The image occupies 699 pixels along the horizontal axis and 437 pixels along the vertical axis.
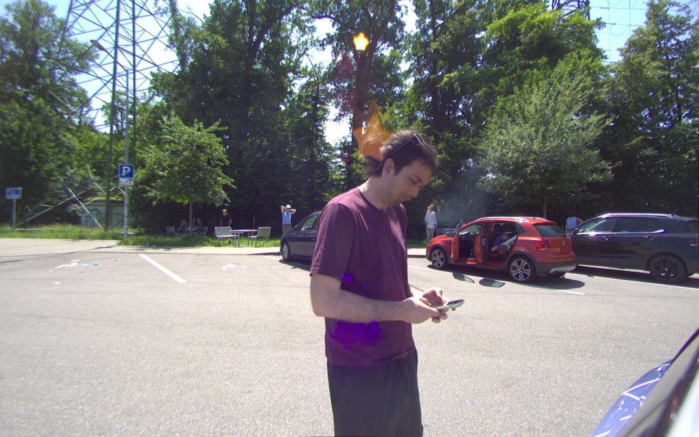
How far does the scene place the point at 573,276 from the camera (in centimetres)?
893

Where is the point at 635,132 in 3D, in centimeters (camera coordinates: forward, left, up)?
(2074, -1667, 452)

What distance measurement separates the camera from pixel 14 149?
83.9 ft

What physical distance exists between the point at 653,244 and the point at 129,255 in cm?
1560

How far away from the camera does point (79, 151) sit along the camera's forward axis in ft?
169

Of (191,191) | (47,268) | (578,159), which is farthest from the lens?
(191,191)

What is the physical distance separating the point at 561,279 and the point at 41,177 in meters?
33.8

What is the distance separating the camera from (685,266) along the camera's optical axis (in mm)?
8107

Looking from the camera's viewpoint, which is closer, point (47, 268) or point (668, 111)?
point (47, 268)

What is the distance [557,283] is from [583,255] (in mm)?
2490

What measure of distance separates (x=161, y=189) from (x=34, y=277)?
1012 cm

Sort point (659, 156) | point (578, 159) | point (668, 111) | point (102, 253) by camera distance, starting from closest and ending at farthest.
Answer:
point (102, 253) < point (578, 159) < point (659, 156) < point (668, 111)

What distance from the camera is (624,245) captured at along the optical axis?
29.9 ft

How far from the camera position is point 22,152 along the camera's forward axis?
87.0 ft

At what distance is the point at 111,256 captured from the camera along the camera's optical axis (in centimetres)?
1255

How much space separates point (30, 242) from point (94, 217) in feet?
75.3

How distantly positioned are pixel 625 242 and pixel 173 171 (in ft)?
56.3

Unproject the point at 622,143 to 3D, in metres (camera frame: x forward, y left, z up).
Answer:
(20.14, -15.44, 3.78)

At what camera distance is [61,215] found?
45936 mm

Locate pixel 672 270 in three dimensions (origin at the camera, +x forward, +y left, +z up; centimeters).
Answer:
(840, -761, -125)

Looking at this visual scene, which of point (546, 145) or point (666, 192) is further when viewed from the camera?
point (666, 192)

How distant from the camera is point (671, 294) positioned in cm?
694
